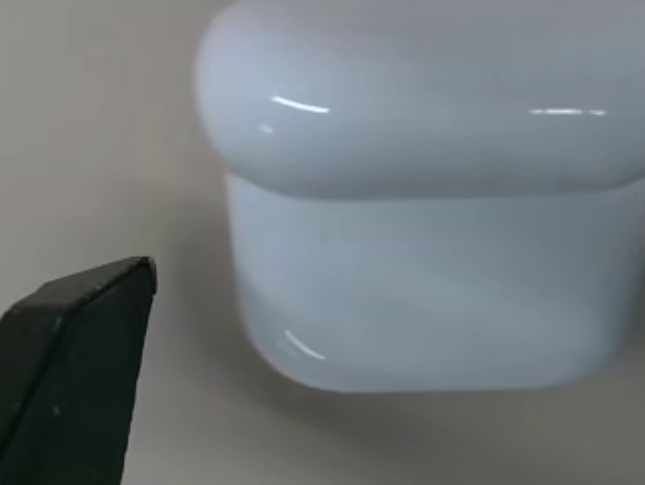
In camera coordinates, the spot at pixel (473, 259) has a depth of nine centimetres.
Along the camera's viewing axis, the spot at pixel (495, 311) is nine centimetres out.
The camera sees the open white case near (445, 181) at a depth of eight centimetres.
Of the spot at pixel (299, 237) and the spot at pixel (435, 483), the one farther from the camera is the spot at pixel (435, 483).
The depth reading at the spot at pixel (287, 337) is nine centimetres.
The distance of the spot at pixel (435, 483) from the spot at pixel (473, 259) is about four centimetres.
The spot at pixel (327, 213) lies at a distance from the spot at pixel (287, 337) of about two centimetres.
